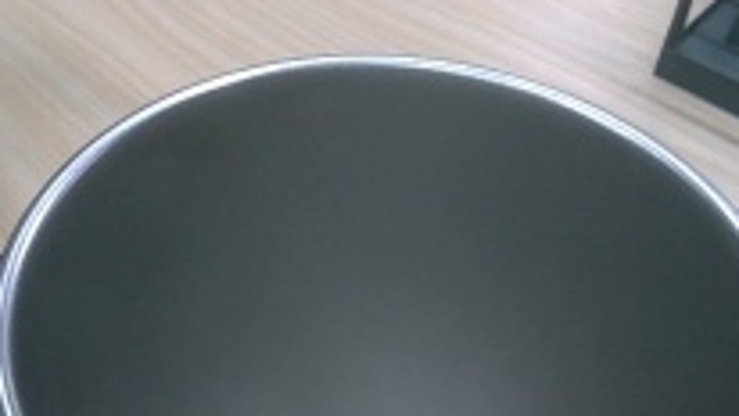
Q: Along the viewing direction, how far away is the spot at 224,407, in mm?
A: 125
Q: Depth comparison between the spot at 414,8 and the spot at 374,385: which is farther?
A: spot at 414,8
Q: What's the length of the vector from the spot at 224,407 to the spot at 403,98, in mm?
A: 58
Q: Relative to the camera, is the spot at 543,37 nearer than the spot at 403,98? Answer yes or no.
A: No.
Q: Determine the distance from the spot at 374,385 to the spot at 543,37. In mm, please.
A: 253
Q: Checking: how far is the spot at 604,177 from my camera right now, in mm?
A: 100
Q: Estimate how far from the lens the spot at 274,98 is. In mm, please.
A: 104
